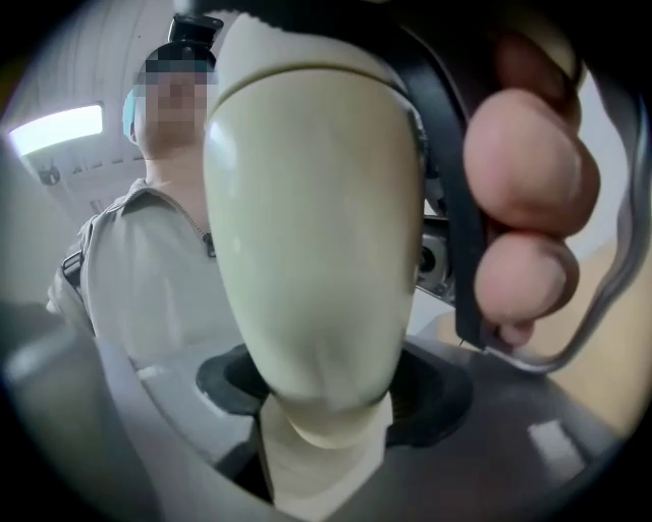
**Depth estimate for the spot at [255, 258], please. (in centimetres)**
The spot at [255, 258] sits about 3.4 centimetres away.

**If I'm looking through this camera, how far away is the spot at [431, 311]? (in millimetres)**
Somewhere near 509 millimetres.

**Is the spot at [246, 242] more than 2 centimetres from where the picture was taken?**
yes

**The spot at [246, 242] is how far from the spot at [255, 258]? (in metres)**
About 0.004 metres.

